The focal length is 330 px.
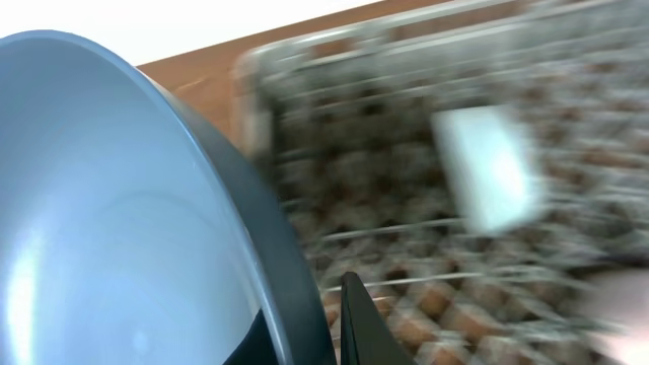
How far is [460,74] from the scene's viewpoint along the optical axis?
38.7 centimetres

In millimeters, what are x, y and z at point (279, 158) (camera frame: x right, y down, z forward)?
(-52, -27, 408)

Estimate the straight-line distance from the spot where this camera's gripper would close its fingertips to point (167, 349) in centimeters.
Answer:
7.3

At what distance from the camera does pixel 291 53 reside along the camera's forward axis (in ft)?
1.268

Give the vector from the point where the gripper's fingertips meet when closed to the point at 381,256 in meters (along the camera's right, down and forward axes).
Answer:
(0.063, 0.043, 0.245)

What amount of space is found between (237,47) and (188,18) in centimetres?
8.3

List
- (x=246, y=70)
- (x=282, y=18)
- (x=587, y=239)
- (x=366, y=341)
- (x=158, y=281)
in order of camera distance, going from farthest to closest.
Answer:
1. (x=282, y=18)
2. (x=246, y=70)
3. (x=587, y=239)
4. (x=158, y=281)
5. (x=366, y=341)

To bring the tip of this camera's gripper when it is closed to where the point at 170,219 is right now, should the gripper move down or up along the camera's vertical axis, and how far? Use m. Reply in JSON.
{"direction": "up", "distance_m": 0.020}

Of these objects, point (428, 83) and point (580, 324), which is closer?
point (580, 324)

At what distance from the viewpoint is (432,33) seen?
1.218 ft

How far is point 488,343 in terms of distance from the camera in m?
0.289

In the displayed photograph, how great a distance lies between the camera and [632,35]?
1.136 ft

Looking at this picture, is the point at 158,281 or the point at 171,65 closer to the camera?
the point at 158,281

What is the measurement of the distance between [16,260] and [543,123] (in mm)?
439

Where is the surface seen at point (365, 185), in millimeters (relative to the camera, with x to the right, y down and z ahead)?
(51, 5, 378)

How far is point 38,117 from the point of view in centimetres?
12.3

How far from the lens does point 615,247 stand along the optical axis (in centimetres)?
29.3

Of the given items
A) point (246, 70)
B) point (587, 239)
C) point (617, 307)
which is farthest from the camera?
point (246, 70)

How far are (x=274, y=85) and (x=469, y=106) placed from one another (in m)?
0.234

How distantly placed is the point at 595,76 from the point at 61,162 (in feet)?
1.547

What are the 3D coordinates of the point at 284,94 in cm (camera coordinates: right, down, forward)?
(-4.8, -11.1, 42.5)

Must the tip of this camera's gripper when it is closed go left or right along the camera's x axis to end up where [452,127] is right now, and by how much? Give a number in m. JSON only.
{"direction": "right", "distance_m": 0.106}

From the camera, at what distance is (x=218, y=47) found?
54.7 cm

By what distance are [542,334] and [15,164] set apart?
377 mm

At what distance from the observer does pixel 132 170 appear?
12.6cm

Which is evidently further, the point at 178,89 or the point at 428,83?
the point at 178,89

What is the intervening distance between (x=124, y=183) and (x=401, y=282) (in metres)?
0.271
